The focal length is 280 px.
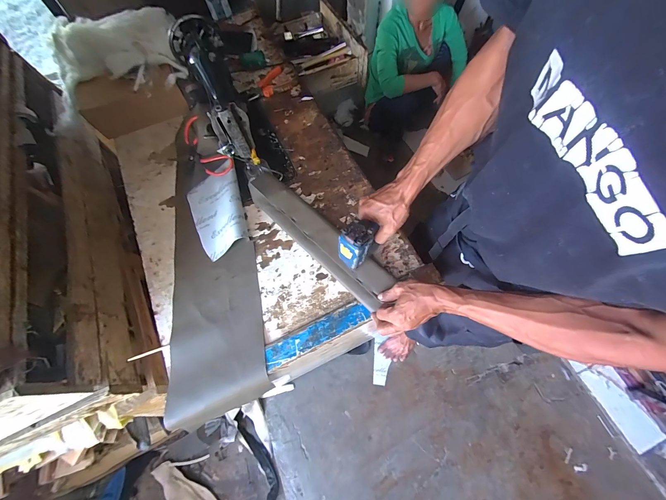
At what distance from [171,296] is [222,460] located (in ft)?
3.203

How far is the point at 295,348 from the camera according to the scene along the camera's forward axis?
1.861ft

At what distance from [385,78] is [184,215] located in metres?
0.965

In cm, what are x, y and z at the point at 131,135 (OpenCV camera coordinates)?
(-57.3, -32.6, 80.6)

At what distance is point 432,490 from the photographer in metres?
1.002

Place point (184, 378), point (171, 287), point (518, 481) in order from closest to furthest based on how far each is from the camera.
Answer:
point (184, 378), point (171, 287), point (518, 481)

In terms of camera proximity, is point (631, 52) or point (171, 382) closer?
point (631, 52)

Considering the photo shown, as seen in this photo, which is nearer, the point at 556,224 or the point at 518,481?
the point at 556,224

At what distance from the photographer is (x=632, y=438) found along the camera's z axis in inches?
39.72

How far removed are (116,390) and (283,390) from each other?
65.3 cm

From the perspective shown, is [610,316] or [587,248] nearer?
[587,248]

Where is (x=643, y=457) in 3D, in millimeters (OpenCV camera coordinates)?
(1078, 720, 987)

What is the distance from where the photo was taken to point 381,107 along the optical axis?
1437mm

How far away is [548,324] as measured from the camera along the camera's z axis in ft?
1.155

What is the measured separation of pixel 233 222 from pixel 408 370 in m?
0.928

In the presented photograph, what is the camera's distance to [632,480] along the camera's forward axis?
0.976 meters

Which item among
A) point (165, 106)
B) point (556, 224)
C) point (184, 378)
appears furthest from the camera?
point (165, 106)

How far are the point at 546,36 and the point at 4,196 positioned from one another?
0.879m

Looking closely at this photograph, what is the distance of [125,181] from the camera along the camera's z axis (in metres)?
0.749

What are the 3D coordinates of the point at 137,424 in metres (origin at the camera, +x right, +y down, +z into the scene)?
(-0.621, 0.553, 0.900)

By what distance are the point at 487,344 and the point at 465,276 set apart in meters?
0.198

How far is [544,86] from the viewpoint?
224 mm

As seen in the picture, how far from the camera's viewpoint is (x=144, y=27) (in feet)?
2.424
